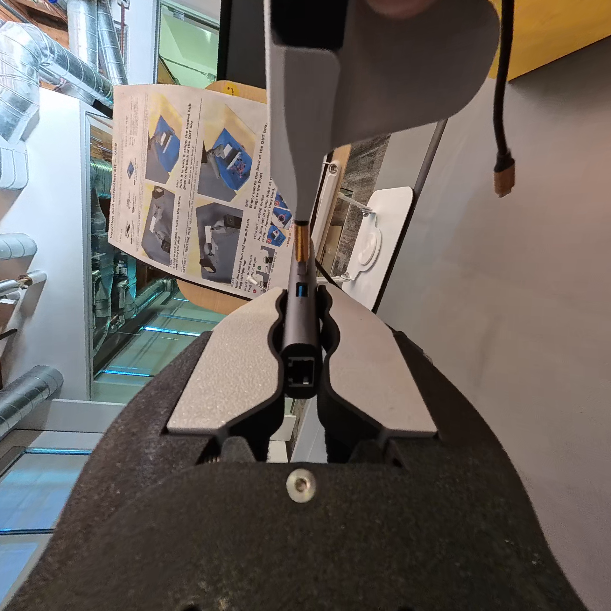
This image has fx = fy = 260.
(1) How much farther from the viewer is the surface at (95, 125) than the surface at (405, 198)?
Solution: 1842 millimeters
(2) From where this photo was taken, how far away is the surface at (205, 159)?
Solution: 389 millimeters
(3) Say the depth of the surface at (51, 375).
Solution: 2610 millimeters
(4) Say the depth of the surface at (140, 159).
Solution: 442 millimeters
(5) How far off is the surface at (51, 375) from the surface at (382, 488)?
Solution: 3716 millimeters
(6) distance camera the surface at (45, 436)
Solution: 2700 millimeters
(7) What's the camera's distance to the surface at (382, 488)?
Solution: 49 millimeters
